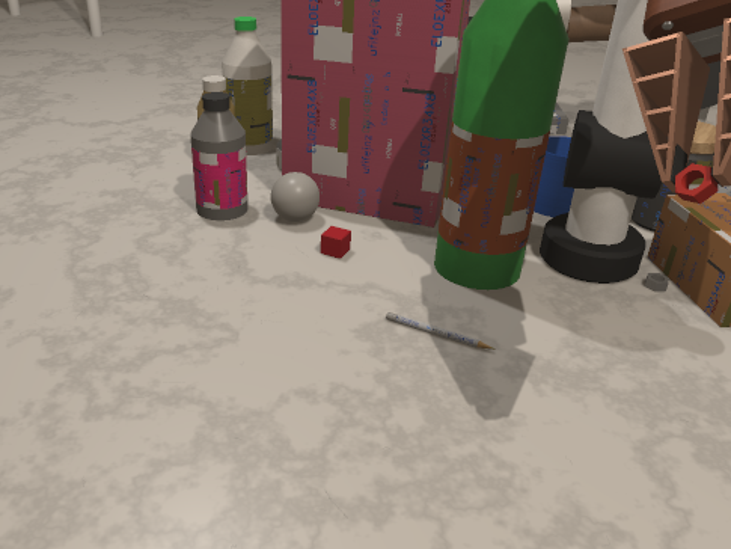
Next: the box located at (730, 260) or the bottle located at (250, 85), which is closer to the camera?
Answer: the box
Tell me the distance between the camera and pixel (266, 166).
Answer: 92.7 cm
What depth does the camera see pixel (715, 290) at?
Answer: 65.6 cm
If I'm looking through this camera, how far away is pixel (458, 156)?
Answer: 63.4 cm
